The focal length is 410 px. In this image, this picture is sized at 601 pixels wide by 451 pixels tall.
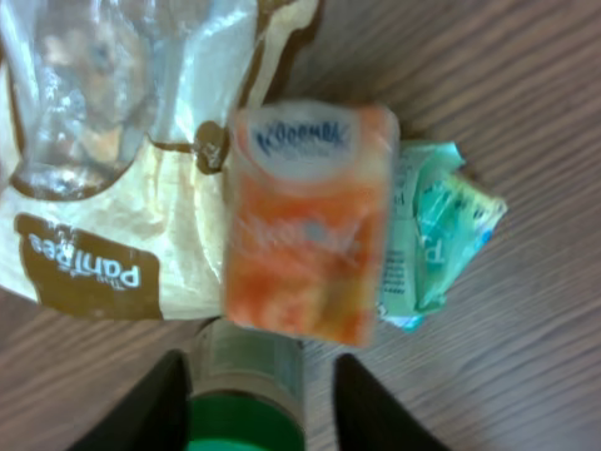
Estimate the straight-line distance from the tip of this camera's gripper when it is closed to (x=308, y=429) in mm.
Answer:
194

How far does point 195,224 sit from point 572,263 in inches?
7.49

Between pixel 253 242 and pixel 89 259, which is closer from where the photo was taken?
pixel 253 242

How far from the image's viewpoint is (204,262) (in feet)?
0.572

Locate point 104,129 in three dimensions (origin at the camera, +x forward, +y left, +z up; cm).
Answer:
(16.6, 8.3, 4.1)

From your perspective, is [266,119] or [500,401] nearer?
[266,119]

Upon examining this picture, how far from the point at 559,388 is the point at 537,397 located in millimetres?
13

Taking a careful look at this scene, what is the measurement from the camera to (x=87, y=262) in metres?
0.173

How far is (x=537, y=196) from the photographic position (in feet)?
0.665

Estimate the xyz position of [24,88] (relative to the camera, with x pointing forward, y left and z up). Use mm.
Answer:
(164, 118, 59)

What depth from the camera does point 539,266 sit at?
217 mm

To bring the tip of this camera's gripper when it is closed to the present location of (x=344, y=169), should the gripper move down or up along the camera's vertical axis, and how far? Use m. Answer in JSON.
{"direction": "up", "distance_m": 0.052}

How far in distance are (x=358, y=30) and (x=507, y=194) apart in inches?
4.13

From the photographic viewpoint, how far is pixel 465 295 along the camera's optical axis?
0.224m

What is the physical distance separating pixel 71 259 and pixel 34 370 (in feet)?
0.408

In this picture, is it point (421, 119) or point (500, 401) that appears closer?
point (421, 119)

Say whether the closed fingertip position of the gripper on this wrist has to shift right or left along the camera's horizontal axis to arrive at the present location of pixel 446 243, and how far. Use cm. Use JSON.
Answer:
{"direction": "right", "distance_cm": 6.8}

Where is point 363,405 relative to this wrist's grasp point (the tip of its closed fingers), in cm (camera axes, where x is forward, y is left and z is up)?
(-2.6, -1.8, 0.4)

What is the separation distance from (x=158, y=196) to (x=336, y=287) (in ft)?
0.278

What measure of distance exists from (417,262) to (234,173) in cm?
8.4

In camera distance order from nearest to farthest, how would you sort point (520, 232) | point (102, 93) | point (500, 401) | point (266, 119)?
point (266, 119) → point (102, 93) → point (520, 232) → point (500, 401)

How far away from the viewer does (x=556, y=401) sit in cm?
25.2

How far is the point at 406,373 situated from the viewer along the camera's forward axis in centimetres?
24.5

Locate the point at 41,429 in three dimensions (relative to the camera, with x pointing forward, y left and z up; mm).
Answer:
(264, 177, -139)

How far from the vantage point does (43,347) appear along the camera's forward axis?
0.237m

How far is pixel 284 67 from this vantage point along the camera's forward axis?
17.8 centimetres

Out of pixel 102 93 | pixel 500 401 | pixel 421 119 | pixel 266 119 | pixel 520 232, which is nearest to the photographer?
pixel 266 119
